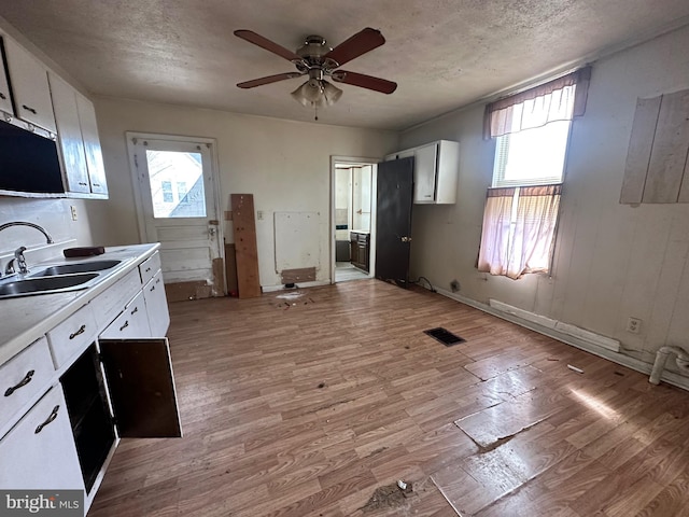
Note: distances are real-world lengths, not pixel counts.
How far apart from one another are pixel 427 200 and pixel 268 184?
231 cm

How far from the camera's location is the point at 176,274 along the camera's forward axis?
149 inches

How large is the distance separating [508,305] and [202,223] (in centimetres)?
402

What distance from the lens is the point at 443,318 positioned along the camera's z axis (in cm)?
328

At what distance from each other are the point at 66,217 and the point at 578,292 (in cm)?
470

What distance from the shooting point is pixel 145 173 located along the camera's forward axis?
3504mm

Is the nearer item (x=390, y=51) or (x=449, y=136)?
(x=390, y=51)

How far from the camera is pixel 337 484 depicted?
134 cm

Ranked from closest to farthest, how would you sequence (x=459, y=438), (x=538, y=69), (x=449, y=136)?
(x=459, y=438) → (x=538, y=69) → (x=449, y=136)

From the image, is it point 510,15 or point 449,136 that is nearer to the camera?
point 510,15

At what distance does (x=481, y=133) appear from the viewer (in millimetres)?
3373

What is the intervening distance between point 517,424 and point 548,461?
0.83 feet

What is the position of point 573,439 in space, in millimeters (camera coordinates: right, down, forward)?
(1304, 1034, 1580)

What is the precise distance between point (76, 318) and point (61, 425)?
410 mm

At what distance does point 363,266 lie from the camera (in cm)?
559

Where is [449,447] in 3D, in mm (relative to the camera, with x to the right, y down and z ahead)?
(583, 1049, 1539)

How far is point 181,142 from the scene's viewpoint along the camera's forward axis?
11.7 feet

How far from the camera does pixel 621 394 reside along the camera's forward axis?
196 centimetres

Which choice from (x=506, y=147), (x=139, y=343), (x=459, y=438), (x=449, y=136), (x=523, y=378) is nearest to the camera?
(x=139, y=343)

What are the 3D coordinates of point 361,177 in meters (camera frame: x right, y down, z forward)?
(0.35, -1.72, 5.87)

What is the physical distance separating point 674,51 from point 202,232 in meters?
4.78

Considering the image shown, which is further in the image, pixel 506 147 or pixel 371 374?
pixel 506 147

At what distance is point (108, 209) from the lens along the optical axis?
3.38m
